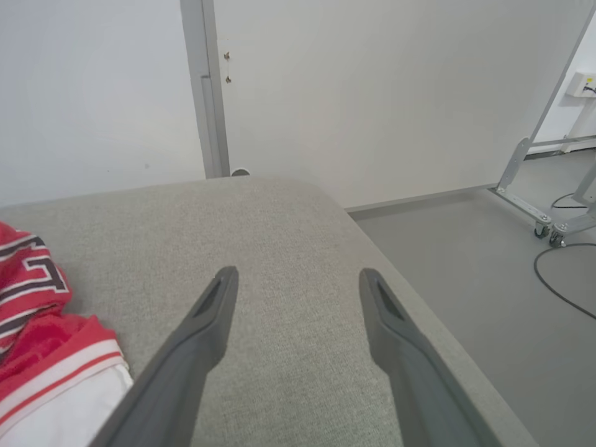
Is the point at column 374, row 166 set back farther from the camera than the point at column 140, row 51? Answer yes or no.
Yes.
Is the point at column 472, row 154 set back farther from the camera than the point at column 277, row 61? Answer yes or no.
Yes.
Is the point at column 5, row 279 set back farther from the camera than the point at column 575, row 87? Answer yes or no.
No.
